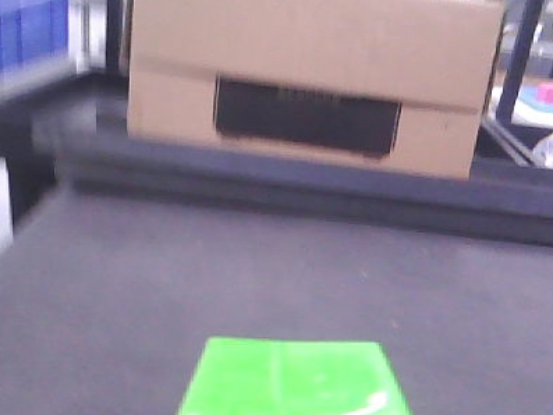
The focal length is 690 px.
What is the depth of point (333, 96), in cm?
87.9
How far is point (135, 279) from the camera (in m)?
0.707
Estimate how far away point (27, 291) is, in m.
0.658
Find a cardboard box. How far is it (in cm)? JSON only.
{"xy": [355, 78], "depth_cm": 86.7}
